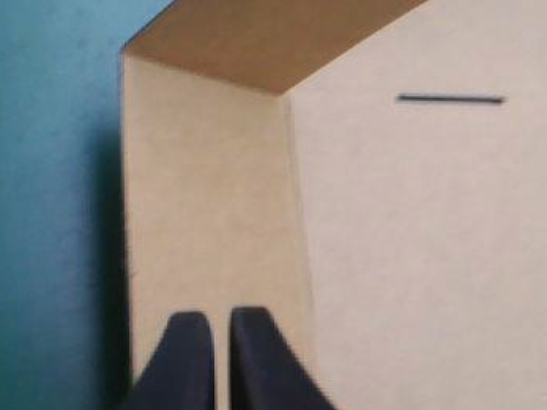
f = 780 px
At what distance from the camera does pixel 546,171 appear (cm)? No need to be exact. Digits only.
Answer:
42
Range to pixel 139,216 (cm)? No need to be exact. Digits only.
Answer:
30
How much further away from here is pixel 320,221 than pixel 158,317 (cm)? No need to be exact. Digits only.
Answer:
8
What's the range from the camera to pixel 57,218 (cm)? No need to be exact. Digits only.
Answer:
33
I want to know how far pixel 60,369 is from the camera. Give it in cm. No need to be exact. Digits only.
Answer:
32
